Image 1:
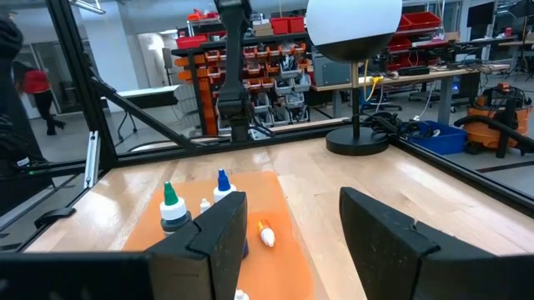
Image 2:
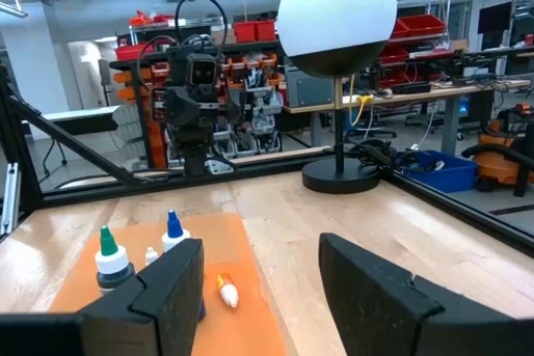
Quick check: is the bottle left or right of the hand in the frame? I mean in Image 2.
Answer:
left
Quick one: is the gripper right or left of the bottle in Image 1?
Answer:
right
